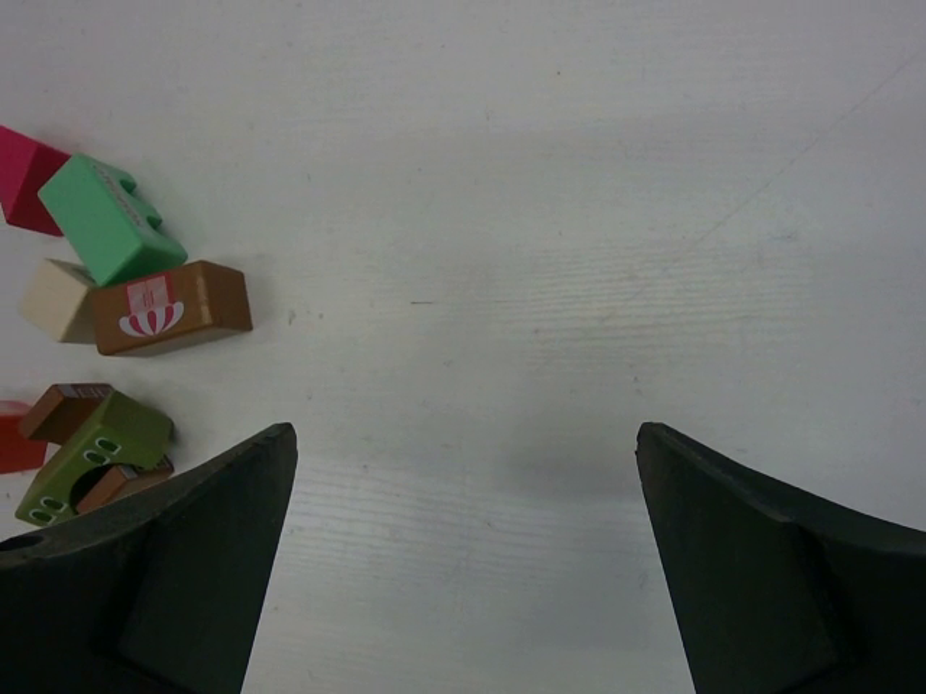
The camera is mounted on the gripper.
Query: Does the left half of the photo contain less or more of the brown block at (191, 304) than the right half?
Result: more
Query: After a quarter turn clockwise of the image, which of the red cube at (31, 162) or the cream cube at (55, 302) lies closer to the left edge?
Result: the cream cube
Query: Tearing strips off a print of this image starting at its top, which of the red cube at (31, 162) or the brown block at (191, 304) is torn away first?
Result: the red cube
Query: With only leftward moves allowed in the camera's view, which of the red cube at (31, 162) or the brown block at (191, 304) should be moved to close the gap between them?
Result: the brown block
